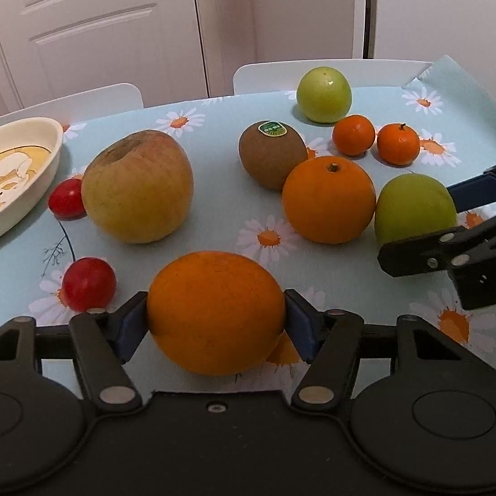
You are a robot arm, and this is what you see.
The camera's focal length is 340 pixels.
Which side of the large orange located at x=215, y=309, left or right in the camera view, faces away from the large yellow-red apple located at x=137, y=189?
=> right
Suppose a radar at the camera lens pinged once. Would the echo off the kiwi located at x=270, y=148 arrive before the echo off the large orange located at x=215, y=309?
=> no
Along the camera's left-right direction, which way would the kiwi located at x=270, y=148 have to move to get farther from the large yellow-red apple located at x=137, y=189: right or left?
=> right
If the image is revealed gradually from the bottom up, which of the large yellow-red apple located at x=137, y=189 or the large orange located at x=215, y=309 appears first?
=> the large orange
